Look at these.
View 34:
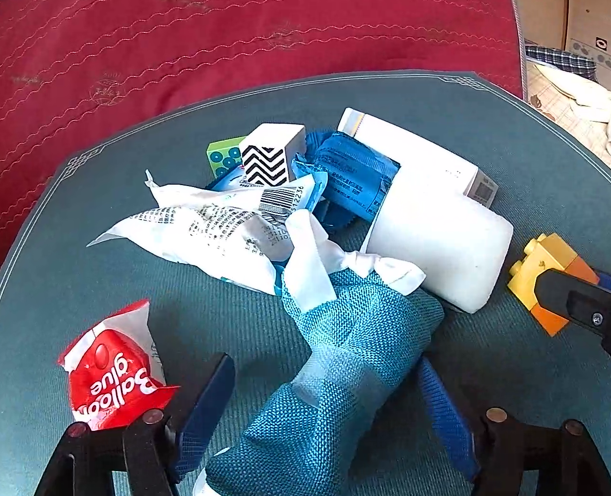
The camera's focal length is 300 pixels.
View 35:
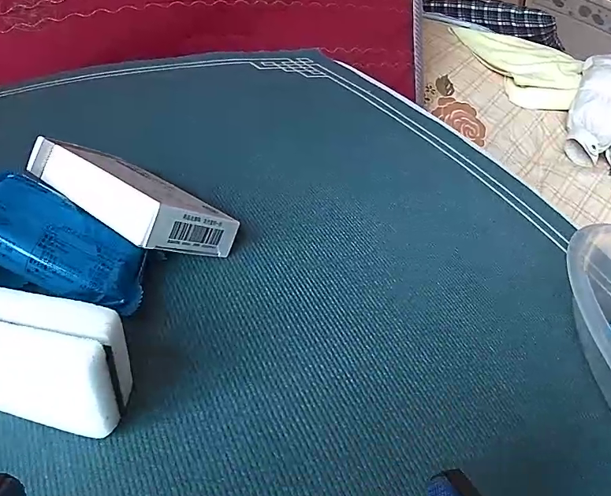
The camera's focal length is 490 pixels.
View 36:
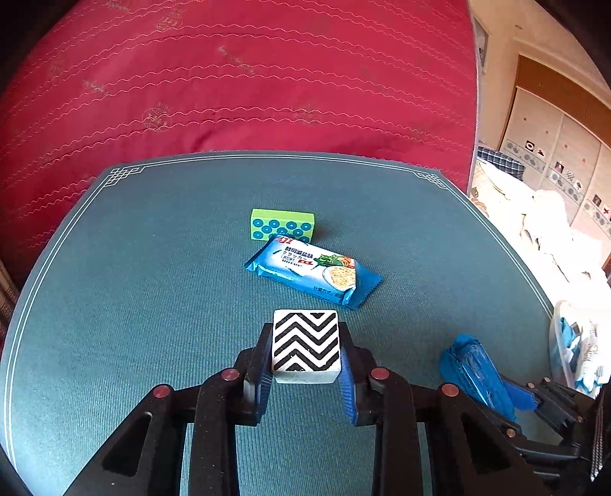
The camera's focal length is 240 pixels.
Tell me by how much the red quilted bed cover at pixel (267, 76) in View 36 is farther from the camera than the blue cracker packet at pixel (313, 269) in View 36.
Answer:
approx. 6.7 in
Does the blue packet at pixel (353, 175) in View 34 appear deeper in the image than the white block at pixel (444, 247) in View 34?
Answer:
yes
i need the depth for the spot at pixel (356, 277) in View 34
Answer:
approx. 3.9 in
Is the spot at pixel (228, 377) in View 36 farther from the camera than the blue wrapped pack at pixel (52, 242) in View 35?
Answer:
no
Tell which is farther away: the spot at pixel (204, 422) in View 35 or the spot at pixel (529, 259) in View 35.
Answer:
the spot at pixel (529, 259) in View 35
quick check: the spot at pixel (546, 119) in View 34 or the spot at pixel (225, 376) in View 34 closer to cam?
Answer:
the spot at pixel (225, 376) in View 34
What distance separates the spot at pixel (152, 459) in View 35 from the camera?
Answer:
approx. 6.0 in
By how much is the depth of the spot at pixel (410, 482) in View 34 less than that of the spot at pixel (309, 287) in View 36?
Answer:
3.9 in
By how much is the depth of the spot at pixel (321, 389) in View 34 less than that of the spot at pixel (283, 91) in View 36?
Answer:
11.9 in
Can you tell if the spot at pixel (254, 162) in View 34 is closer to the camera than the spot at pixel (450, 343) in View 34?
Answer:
no
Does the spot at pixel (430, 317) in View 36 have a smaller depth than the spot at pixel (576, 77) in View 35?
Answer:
yes
